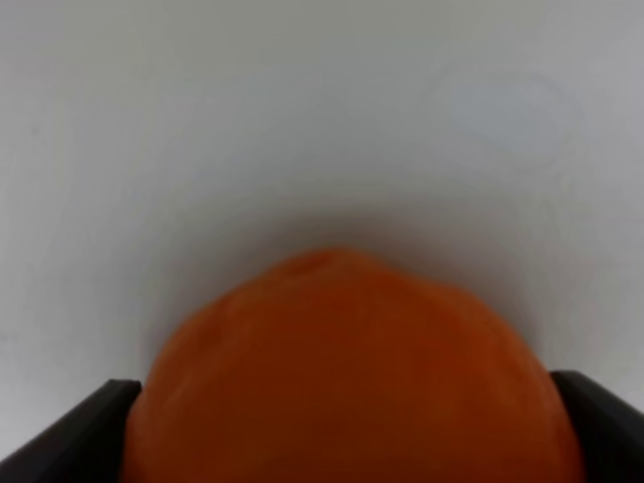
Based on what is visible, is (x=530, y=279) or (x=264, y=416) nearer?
(x=264, y=416)

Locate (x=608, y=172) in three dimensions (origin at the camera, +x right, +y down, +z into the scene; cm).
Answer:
(5.1, -1.3, 11.2)

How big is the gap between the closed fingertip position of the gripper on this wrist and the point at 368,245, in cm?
3.2

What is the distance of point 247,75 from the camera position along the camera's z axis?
0.348ft

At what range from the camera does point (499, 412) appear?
0.277 feet

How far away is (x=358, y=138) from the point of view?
0.109 m

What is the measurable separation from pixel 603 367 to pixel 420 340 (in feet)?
0.183

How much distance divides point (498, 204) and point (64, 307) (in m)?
0.084

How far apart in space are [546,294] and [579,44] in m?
0.046

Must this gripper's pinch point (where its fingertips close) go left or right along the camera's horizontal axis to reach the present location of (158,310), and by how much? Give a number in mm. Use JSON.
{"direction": "left", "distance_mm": 36}

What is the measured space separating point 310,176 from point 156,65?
0.032m

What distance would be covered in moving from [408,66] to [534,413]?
60mm

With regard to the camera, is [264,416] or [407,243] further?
[407,243]

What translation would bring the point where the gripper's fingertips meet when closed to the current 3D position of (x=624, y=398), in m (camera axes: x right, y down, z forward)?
(0.057, 0.001, 0.002)

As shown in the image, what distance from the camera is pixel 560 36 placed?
0.345 ft

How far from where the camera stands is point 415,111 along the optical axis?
10.8 centimetres

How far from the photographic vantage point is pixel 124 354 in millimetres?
120

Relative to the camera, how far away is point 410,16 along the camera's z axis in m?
0.104

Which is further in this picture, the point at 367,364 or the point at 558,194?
the point at 558,194

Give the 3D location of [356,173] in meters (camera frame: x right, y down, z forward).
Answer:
(0.005, -0.013, 0.111)

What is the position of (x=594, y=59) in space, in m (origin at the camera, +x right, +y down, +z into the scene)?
(0.046, -0.032, 0.106)

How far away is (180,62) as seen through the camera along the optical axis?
0.346 feet

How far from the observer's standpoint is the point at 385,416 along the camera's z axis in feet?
0.262
